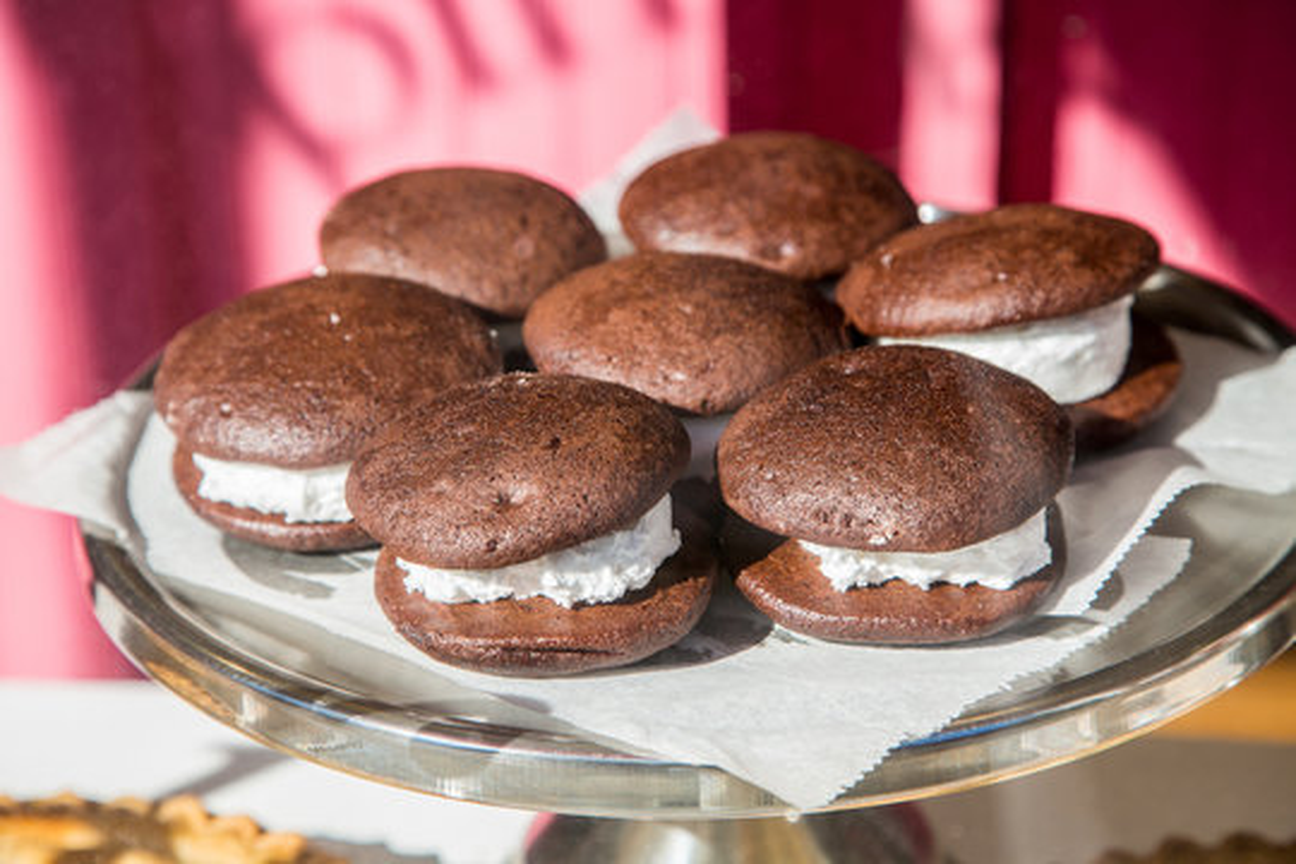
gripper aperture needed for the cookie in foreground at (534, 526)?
9.1 centimeters
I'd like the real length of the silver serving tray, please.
26.8 centimeters
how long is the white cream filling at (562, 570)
6.6 centimeters
